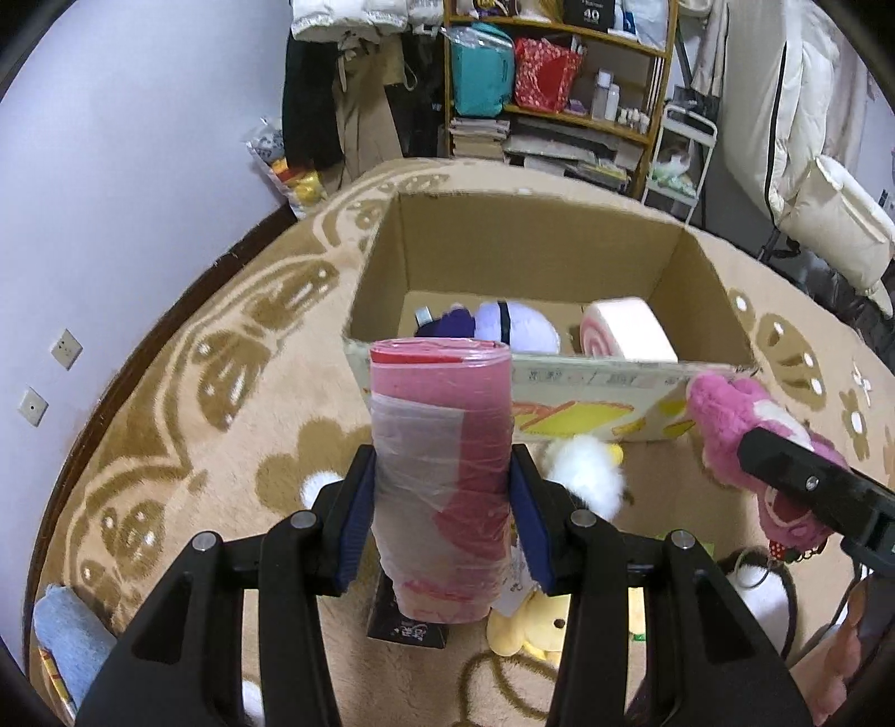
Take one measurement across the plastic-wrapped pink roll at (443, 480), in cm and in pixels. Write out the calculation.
Real size ≈ 4.4 cm
Opposite edges: (376, 480), (507, 480)
Apparent size = 507 − 376 = 131 px
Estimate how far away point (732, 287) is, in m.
0.349
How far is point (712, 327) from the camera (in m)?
0.194
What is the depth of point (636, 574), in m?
0.063
